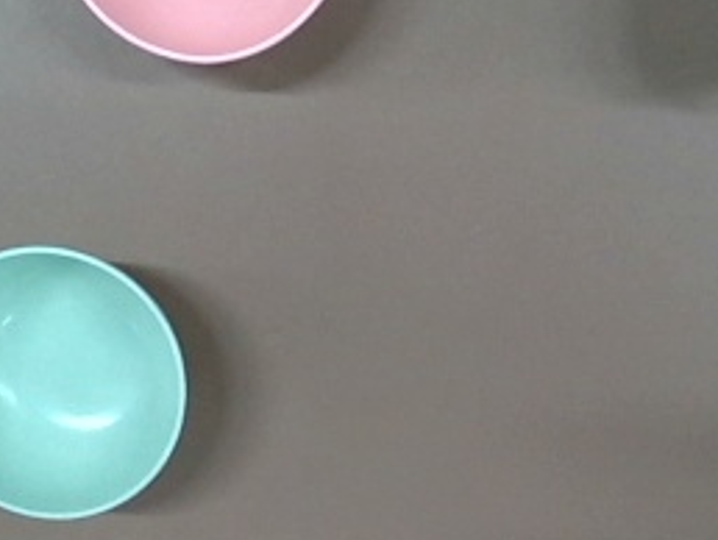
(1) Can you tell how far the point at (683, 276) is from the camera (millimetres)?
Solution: I'd estimate 550mm.
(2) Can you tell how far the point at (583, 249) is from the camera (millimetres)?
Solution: I'd estimate 551mm.
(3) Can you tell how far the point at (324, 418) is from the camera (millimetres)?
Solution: I'd estimate 567mm.
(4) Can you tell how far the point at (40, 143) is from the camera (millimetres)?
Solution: I'd estimate 558mm.
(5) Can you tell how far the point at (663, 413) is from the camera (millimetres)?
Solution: I'd estimate 558mm.
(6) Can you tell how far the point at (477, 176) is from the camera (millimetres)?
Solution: I'd estimate 549mm.
